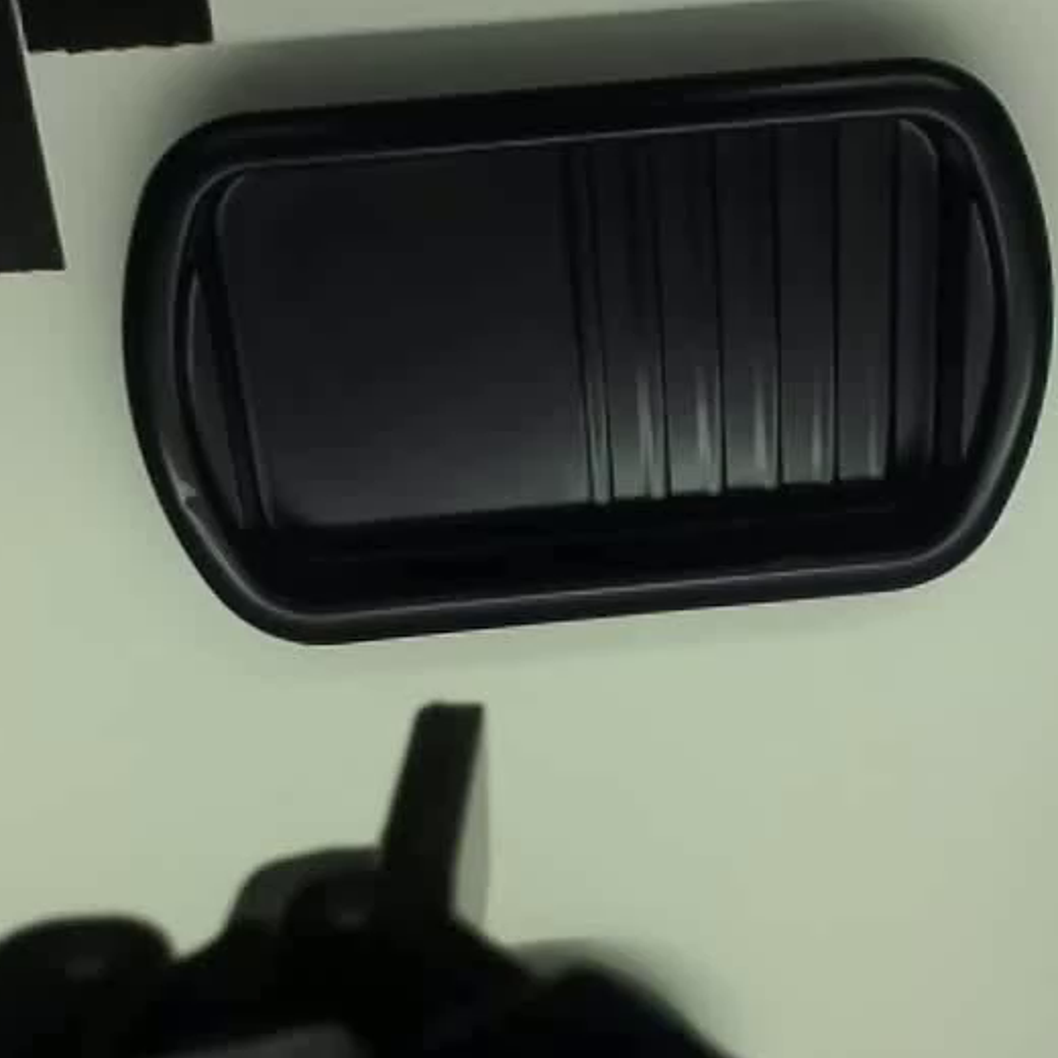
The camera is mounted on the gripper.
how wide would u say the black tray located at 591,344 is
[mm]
roughly 150 millimetres
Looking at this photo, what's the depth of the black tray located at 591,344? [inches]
I'd say 17.4 inches.
